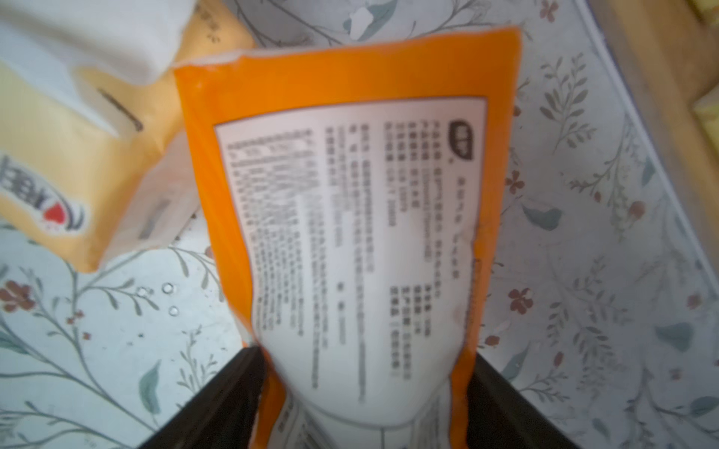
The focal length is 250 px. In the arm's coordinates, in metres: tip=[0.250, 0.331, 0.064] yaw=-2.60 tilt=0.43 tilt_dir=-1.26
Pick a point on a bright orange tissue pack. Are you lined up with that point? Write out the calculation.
Bright orange tissue pack: at (348, 145)
Where the gripper would land: (348, 309)
Offset right in the picture: about -0.006 m
Offset up in the picture: about 0.069 m
Picture right, in the arm's axes = (cos(yaw), sin(yaw)) = (cos(-2.60), sin(-2.60)) = (-0.857, -0.516)
Picture up, in the arm's axes = (-sin(yaw), cos(yaw)) = (0.516, -0.857)
Move = offset right * picture right + offset up * picture up = -0.006 * (-0.857, -0.516) + 0.069 * (0.516, -0.857) = (0.041, -0.056) m
Target = tip + move = (0.250, 0.331) + (0.041, -0.056) = (0.291, 0.275) m
Distance to move = sqrt(0.041^2 + (-0.056)^2) = 0.069 m
Lined up (within 0.02 m)? 0.069 >= 0.02, so no
